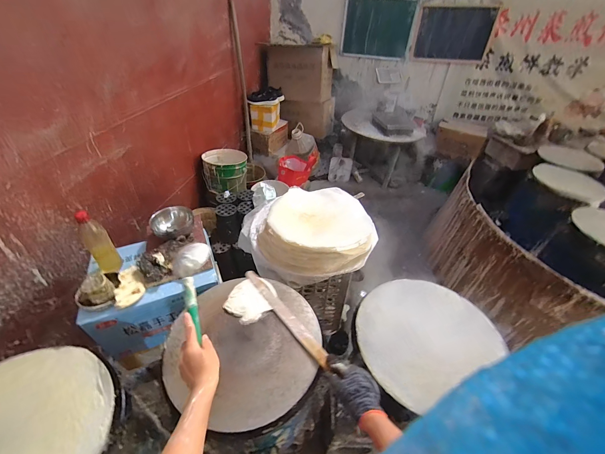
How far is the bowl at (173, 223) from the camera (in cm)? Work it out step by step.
Edges: (148, 223), (194, 223)
Physical span ≈ 16.3 cm
Apparent span = 194 - 148 = 46 px
Focal length ≈ 280 px
Depth = focal length × physical span / apparent span = 280 × 16.3 / 46 = 99.2 cm
